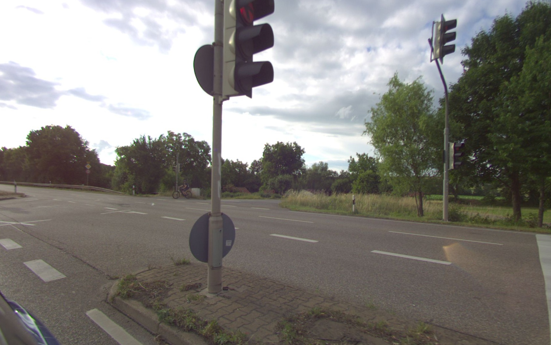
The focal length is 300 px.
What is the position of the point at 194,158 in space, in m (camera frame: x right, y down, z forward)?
(-15.17, -2.60, 57.13)

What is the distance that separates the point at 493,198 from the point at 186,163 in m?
59.4

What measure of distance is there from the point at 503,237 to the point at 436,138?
8709 millimetres

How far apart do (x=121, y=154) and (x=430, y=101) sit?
35359 mm

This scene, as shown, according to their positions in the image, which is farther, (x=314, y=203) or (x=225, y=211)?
(x=314, y=203)

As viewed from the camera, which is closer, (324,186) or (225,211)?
(225,211)

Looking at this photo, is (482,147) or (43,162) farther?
(43,162)

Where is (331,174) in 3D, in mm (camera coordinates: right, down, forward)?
(14297, 494, 77315)

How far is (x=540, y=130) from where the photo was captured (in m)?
14.3

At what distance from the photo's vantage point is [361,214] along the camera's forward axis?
15.7 m

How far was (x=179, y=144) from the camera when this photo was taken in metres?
57.9

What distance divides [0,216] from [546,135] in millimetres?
23492

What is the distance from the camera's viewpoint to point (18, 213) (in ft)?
43.7

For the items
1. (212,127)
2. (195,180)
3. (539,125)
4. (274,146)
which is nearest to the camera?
(212,127)

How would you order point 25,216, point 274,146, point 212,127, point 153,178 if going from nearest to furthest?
point 212,127 < point 25,216 < point 153,178 < point 274,146

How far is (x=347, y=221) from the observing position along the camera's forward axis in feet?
41.2

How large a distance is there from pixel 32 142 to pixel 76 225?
224ft

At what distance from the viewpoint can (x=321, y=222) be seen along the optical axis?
11814 mm

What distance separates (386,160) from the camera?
18670 millimetres

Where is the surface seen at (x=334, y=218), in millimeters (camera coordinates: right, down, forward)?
(2689, 2056, 13886)

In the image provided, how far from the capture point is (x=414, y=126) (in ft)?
62.3

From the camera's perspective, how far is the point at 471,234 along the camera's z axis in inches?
377

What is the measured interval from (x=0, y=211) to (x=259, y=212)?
1191 centimetres
